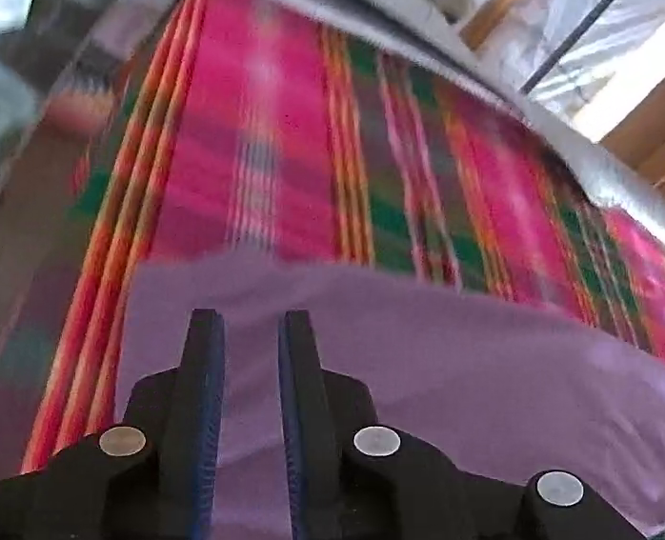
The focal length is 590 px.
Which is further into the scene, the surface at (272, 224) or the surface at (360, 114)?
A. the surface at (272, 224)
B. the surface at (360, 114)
B
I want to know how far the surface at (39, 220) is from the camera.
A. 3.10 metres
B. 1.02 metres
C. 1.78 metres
B
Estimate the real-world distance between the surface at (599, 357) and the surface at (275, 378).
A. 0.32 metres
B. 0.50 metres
A
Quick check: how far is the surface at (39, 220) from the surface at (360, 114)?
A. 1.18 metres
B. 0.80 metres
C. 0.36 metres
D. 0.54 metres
B
